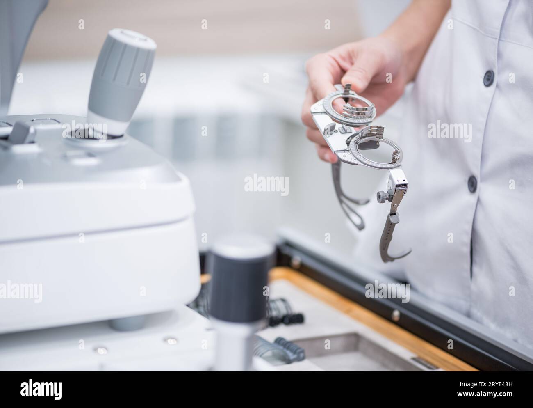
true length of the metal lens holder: 17 cm.
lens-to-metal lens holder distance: 80 cm.
